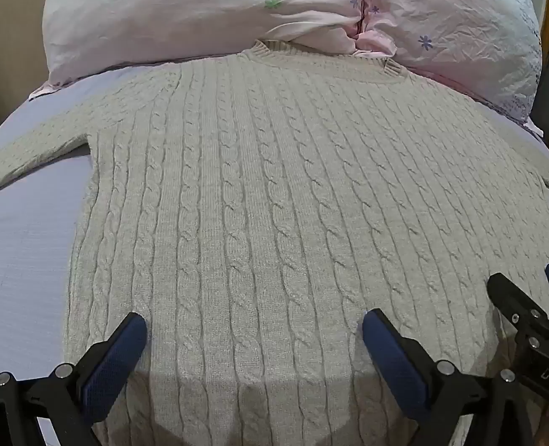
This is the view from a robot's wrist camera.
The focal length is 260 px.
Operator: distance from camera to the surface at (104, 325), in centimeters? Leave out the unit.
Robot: 10.0
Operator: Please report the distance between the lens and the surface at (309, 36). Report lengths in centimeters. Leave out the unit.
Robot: 27.2
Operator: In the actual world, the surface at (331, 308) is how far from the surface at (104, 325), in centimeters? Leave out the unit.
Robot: 11.2
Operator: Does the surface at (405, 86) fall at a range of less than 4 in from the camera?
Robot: no
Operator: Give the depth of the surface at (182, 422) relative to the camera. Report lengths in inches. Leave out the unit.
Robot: 3.2
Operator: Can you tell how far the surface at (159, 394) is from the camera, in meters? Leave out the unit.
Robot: 0.087
